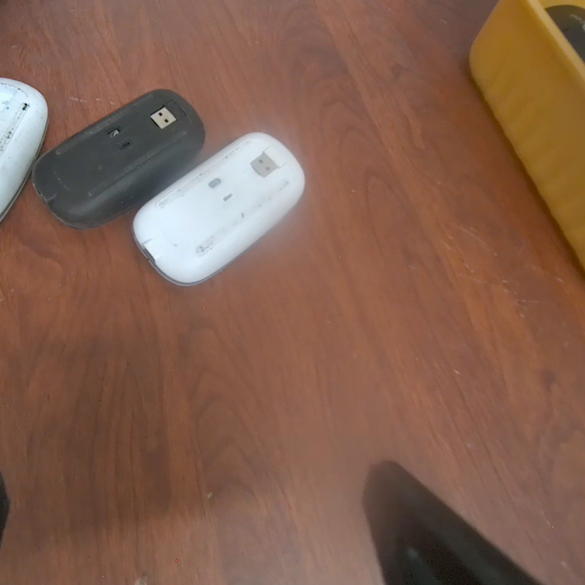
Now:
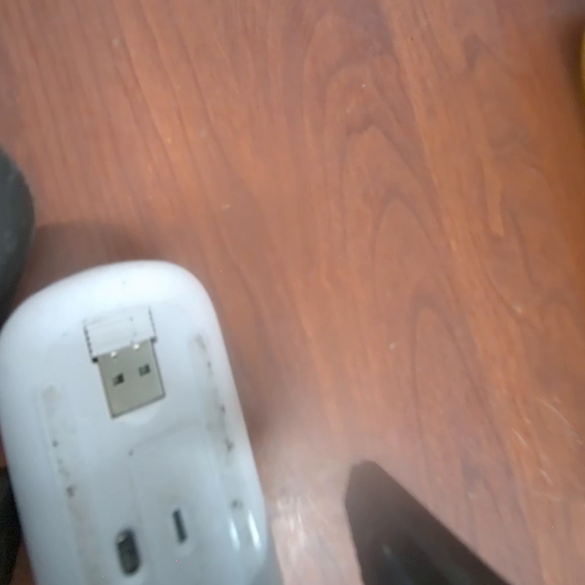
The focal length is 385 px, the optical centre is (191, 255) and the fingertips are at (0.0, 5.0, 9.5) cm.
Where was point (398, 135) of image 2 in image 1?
[352, 105]
